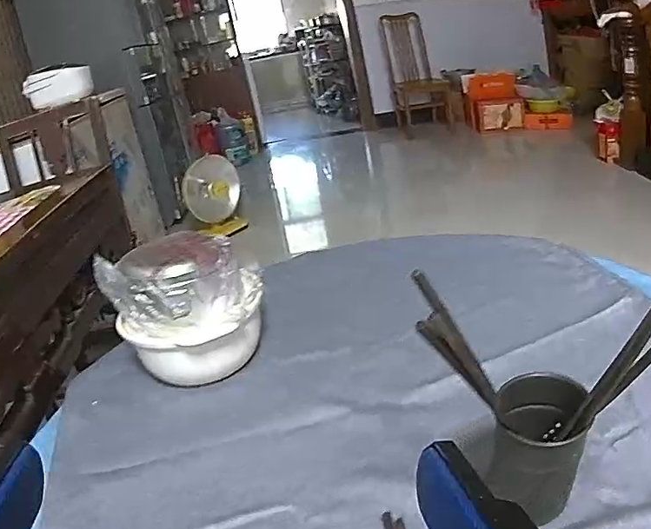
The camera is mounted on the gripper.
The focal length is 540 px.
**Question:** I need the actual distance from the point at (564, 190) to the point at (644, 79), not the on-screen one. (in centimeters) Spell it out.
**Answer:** Ninety-six centimetres.

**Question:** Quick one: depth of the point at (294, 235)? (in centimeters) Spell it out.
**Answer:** Two hundred seventy-two centimetres.

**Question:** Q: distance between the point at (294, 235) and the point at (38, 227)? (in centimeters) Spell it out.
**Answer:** Two hundred six centimetres.

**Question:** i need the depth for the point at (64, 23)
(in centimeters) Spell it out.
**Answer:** Two hundred fifty-one centimetres.

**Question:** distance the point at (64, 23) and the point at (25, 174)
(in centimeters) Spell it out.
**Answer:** One hundred forty-eight centimetres.

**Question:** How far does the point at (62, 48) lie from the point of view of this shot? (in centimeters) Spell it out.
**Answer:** Two hundred fifty-six centimetres.

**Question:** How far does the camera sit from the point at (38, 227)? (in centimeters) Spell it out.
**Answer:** Sixty-eight centimetres.

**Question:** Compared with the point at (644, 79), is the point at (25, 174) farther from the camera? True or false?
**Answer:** False.

